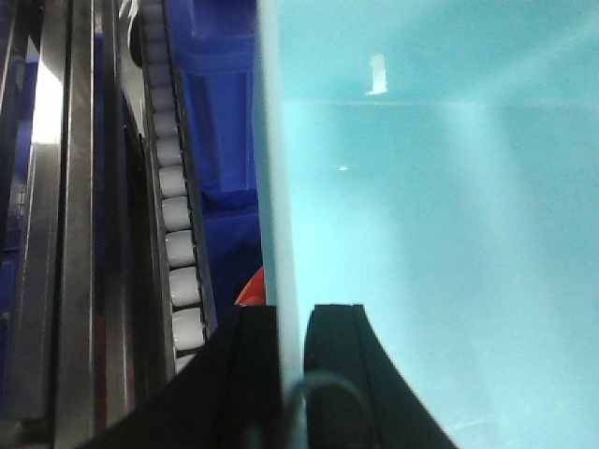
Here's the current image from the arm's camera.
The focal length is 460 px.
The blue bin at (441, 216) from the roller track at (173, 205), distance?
0.256m
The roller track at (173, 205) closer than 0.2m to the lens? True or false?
false
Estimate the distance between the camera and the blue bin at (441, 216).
0.223m
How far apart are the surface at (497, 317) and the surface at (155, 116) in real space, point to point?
0.370m
